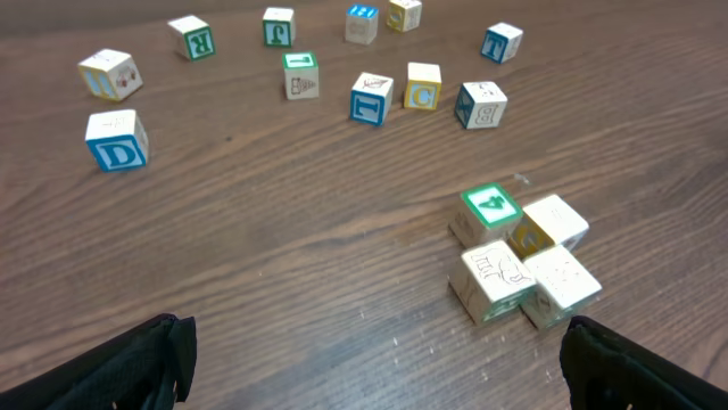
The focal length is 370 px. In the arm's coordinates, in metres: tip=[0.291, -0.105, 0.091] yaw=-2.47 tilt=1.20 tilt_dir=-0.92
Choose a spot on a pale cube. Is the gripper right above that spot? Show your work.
Pale cube: pixel (109, 72)
Spot straight below the gripper: below the picture
Error right in the picture ≈ -0.208 m
Error up in the picture ≈ 0.247 m
Picture right, in the arm's axes = (cos(yaw), sin(yaw)) = (cos(-2.47), sin(-2.47)) = (-0.783, -0.622)
Picture up, in the arm's axes = (-sin(yaw), cos(yaw)) = (0.622, -0.783)
Move = error right * picture right + error up * picture up = -0.208 * (-0.783, -0.622) + 0.247 * (0.622, -0.783) = (0.316, -0.064) m
Target = tip + move = (0.291, -0.105) + (0.316, -0.064) = (0.607, -0.169) m
Distance to move = sqrt(0.316^2 + (-0.064)^2) = 0.322 m
Lined up (within 0.02 m)? 0.322 >= 0.02, so no
